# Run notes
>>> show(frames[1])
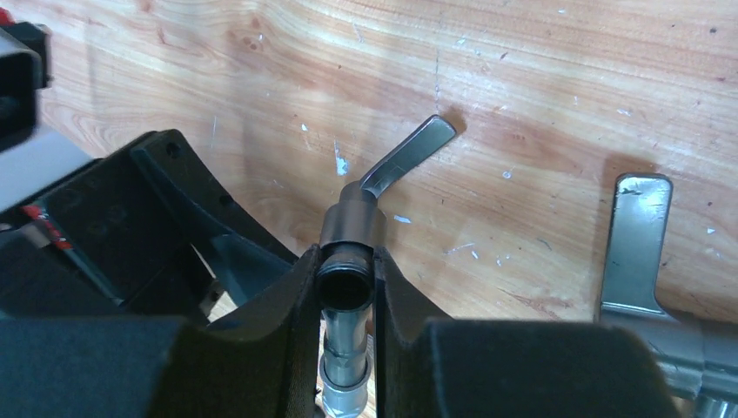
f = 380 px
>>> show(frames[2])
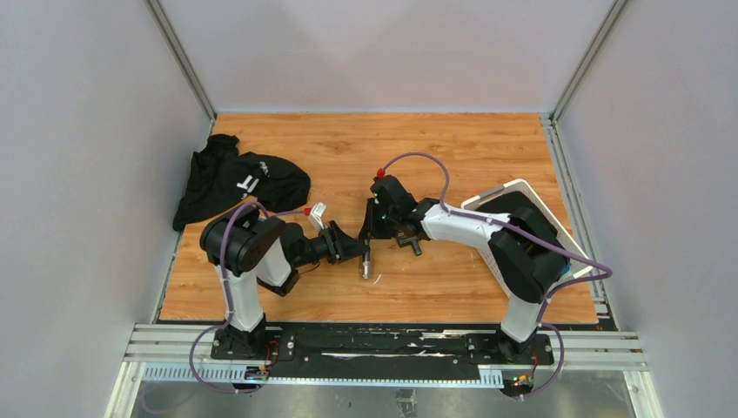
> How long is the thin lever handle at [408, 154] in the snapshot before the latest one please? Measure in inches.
1.9 inches.
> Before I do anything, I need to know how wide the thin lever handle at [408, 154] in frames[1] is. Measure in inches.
0.5 inches.
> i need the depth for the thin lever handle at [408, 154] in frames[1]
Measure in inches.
6.6 inches.
